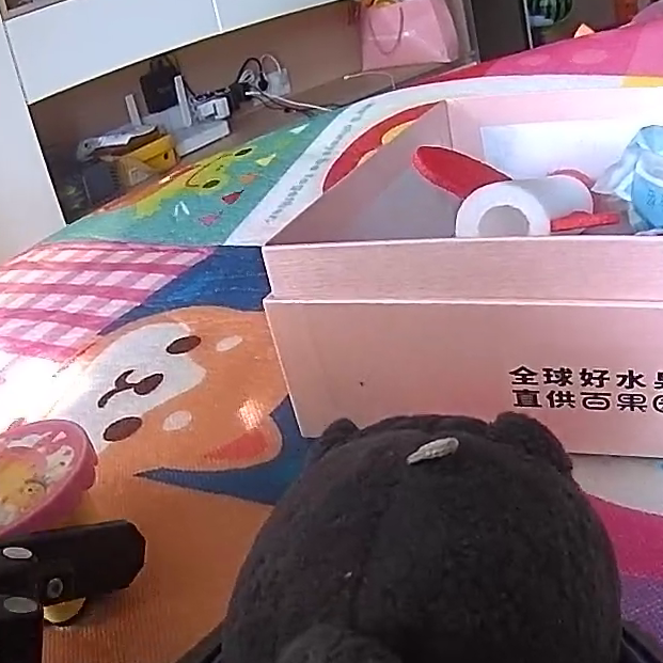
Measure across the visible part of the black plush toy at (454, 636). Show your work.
Real size ≈ 5.4 cm
Edges: (224, 645), (622, 630)
Size in pixels = √((622 − 224)² + (645 − 630)²) = 398 px
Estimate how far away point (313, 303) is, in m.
0.227
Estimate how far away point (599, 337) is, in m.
0.205
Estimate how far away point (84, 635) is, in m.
0.202
